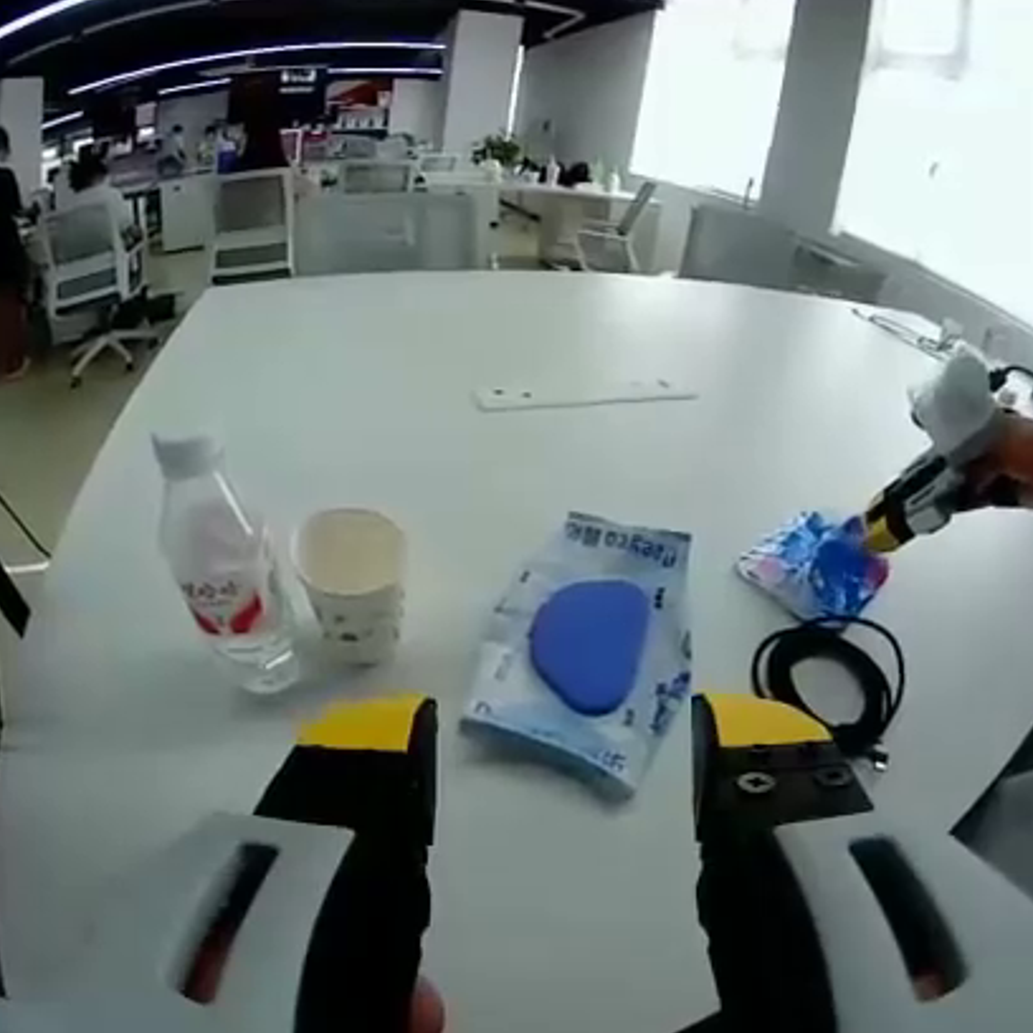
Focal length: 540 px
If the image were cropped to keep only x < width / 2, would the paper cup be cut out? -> no
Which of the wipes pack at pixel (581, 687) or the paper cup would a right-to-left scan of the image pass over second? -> the paper cup
